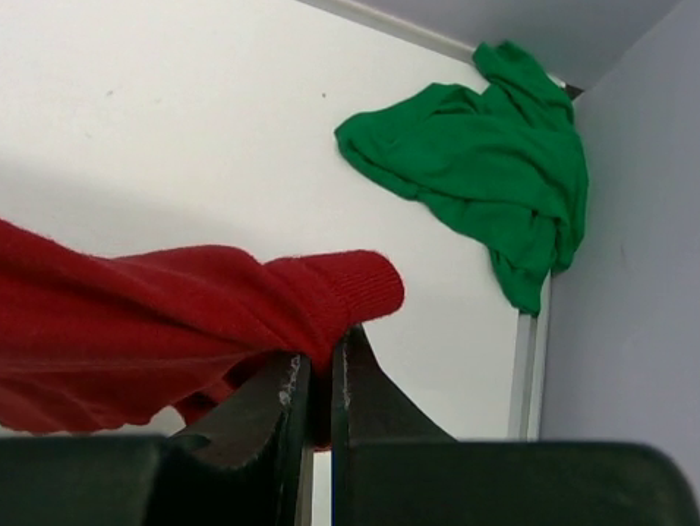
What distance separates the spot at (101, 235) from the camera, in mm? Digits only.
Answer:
499
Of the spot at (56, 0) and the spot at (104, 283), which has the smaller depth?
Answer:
spot at (104, 283)
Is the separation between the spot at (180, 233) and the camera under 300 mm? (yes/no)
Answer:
No.
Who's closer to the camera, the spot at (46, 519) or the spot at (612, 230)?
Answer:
spot at (46, 519)
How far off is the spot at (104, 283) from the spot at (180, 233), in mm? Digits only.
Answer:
410
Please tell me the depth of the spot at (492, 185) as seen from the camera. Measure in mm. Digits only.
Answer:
600
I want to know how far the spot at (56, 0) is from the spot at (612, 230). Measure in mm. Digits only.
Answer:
604
